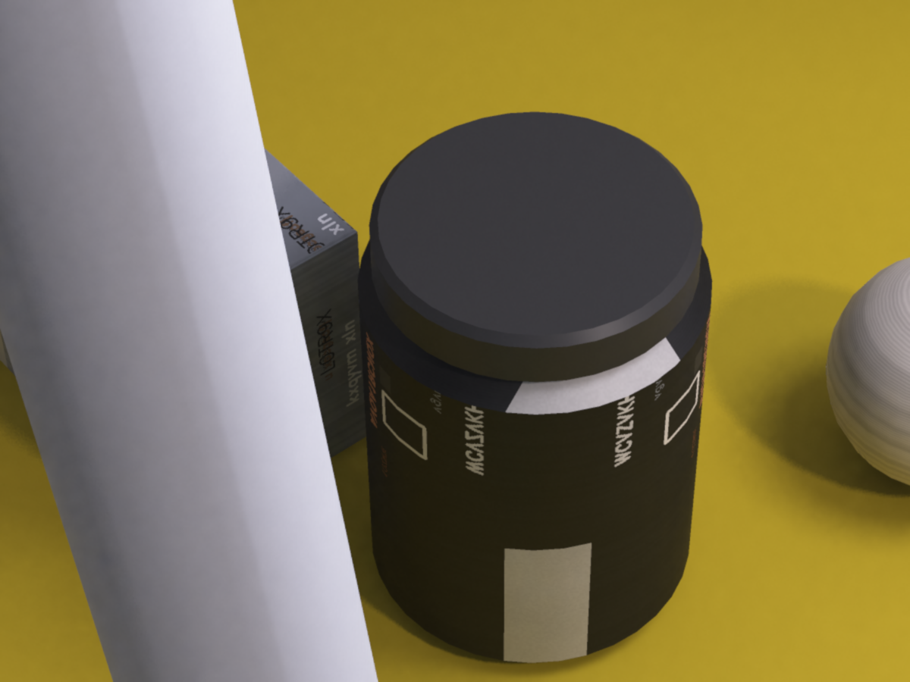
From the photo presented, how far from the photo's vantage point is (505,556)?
614mm

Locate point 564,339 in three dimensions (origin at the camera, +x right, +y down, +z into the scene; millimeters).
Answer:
(24, 0, 565)

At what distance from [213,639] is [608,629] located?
0.912 ft

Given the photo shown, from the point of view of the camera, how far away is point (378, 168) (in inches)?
30.42

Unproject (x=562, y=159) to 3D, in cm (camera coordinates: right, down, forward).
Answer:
(2.5, -4.2, 60.1)

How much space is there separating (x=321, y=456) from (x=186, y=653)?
0.115 ft

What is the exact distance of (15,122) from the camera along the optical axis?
0.313m

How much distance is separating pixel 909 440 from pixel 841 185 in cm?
13.4

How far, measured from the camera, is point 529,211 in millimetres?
590

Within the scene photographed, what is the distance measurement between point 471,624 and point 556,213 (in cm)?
11.1

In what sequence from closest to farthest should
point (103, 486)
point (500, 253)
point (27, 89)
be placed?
1. point (27, 89)
2. point (103, 486)
3. point (500, 253)

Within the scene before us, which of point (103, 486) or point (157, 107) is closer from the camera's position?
point (157, 107)

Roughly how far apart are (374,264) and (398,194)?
0.019 metres

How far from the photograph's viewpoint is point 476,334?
566 millimetres

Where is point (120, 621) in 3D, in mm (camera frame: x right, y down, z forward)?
(-48, 41, 379)

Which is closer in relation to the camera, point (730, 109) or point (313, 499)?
point (313, 499)

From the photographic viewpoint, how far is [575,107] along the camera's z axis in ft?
2.591

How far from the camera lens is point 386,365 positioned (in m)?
0.591

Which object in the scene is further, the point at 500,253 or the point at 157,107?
the point at 500,253

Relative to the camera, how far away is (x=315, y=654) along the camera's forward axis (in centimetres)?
38.7

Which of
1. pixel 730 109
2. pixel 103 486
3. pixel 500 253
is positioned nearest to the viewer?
pixel 103 486

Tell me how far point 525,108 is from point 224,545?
1.446 feet

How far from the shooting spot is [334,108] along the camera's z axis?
2.594 feet
